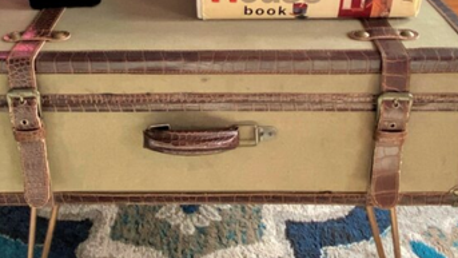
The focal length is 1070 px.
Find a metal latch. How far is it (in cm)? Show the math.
Pixel: (255, 134)
Edges: (239, 135), (275, 131)
Apparent size = √((275 - 239)² + (135 - 131)²) = 36 px
Actual size ≈ 4.1 cm
Depth = focal length × actual size / apparent size = 1070 × 4.1 / 36 = 121.9 cm
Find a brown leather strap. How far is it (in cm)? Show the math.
Pixel: (30, 110)
Edges: (32, 206), (39, 12)
Apparent size = √((39 - 32)² + (206 - 12)²) = 194 px
Actual size ≈ 21.4 cm
Depth = focal length × actual size / apparent size = 1070 × 21.4 / 194 = 118.0 cm
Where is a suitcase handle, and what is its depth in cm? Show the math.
Pixel: (203, 139)
Edges: (143, 142), (275, 134)
Apparent size = √((275 - 143)² + (142 - 134)²) = 132 px
Actual size ≈ 14.5 cm
Depth = focal length × actual size / apparent size = 1070 × 14.5 / 132 = 117.5 cm
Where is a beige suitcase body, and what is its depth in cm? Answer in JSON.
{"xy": [208, 92], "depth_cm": 117.8}
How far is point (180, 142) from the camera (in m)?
1.168
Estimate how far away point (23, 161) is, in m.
1.208
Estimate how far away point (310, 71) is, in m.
1.161
